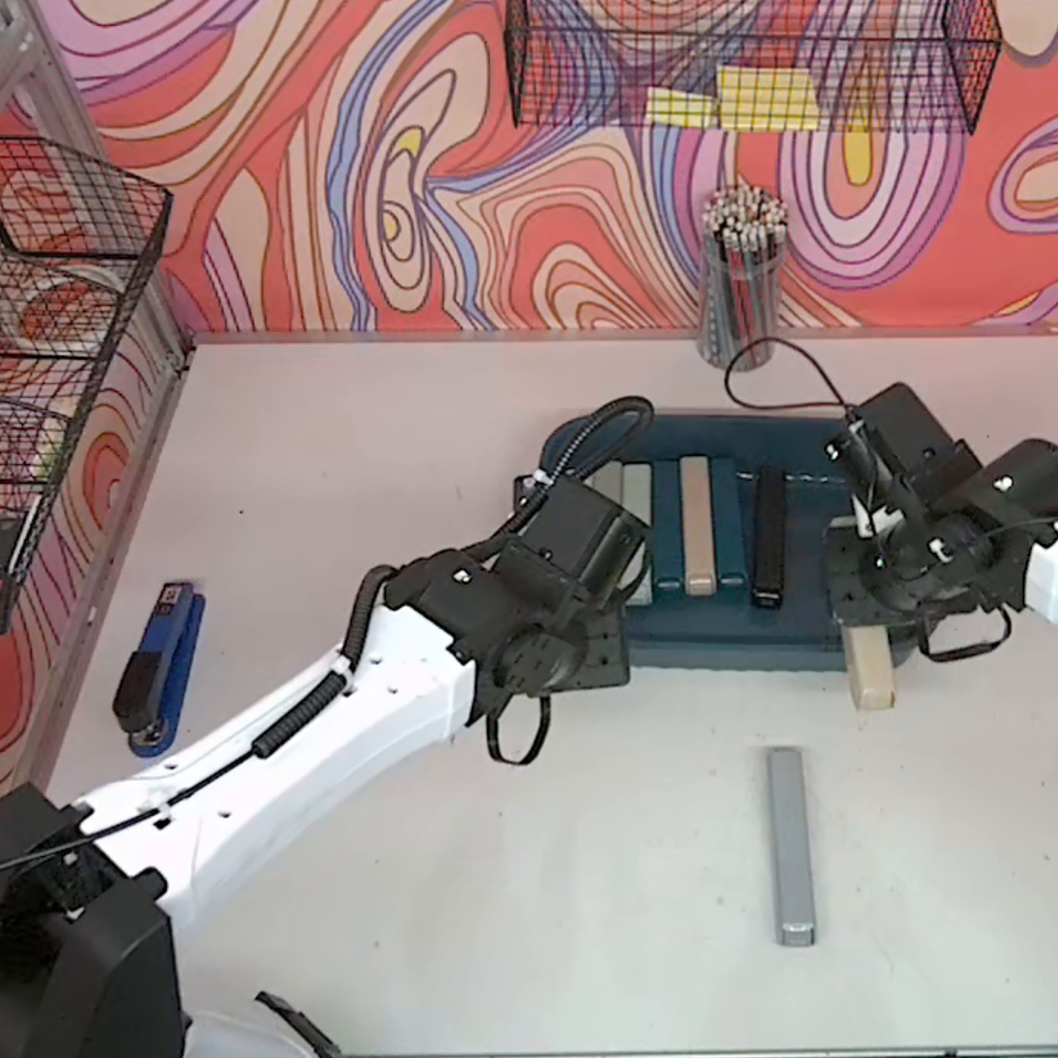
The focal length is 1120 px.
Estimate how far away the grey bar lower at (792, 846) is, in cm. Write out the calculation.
Edge pixels: (788, 748), (795, 944)
True span ~ 14.1 cm
Apparent span = sqrt((795 - 788)**2 + (944 - 748)**2) = 196 px
Distance from the camera = focal length * true span / apparent span = 1120 * 14.1 / 196 = 80.6 cm
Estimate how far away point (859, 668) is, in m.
0.81
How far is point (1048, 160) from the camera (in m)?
1.11
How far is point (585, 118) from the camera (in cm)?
107.3
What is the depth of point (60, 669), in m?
1.02
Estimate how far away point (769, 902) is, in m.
0.84
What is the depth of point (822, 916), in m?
0.84
